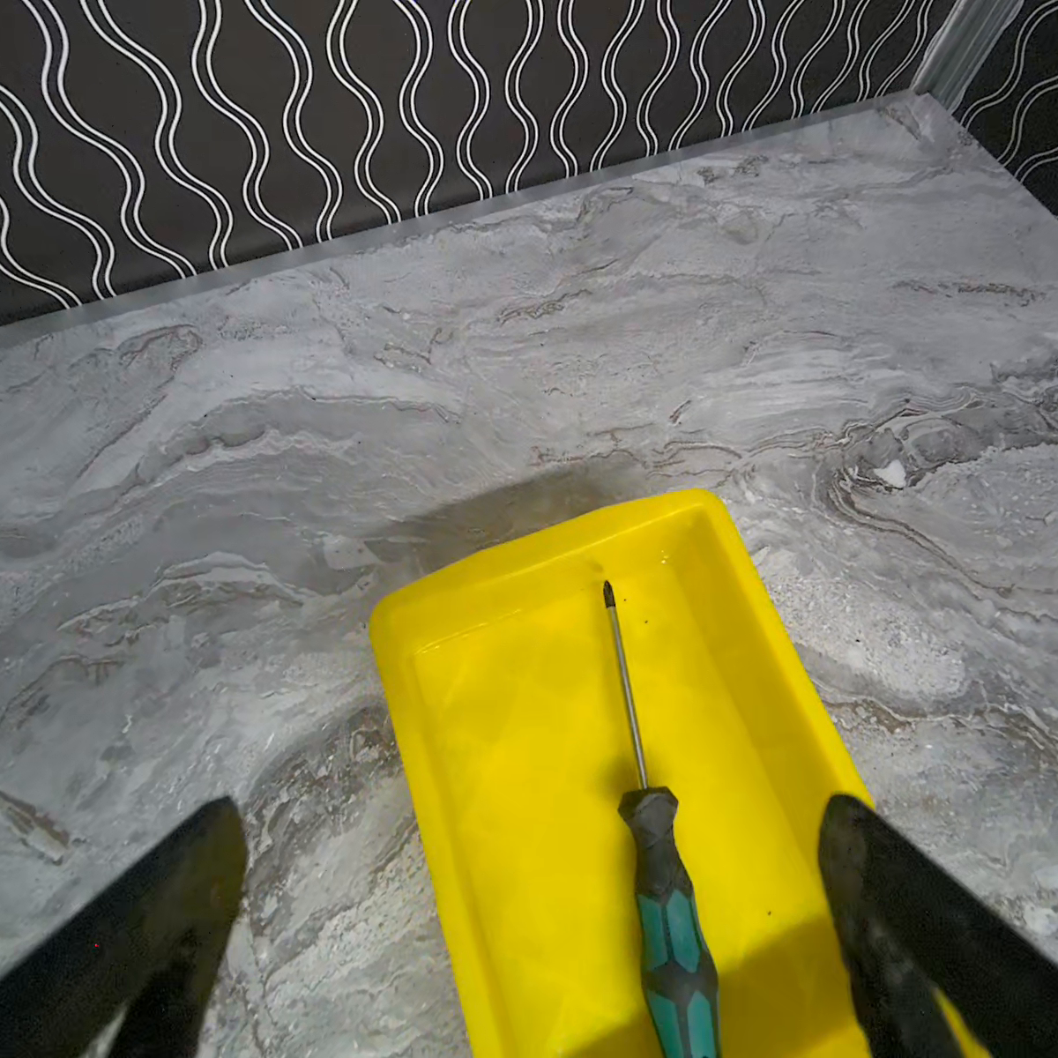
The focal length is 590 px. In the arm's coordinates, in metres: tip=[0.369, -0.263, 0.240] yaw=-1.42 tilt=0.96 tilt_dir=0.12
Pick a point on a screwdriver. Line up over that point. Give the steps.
Screwdriver: at (682, 989)
Where the gripper would land: (513, 848)
Gap right in the image: about 0.071 m
Gap up in the image: about -0.048 m
Image right, in the arm's axes = (cos(yaw), sin(yaw)) = (cos(-1.42), sin(-1.42)) = (0.150, -0.989)
Image up, in the arm's axes = (-sin(yaw), cos(yaw)) = (0.989, 0.150)
Move = gap right * image right + gap up * image up = 0.071 * (0.150, -0.989) + (-0.048) * (0.989, 0.150) = (-0.037, -0.077) m
Goal = tip + move = (0.369, -0.263) + (-0.037, -0.077) = (0.332, -0.340) m
Distance to move = sqrt((-0.037)^2 + (-0.077)^2) = 0.085 m
Lined up before moving (within 0.02 m)? 0.085 >= 0.02, so no
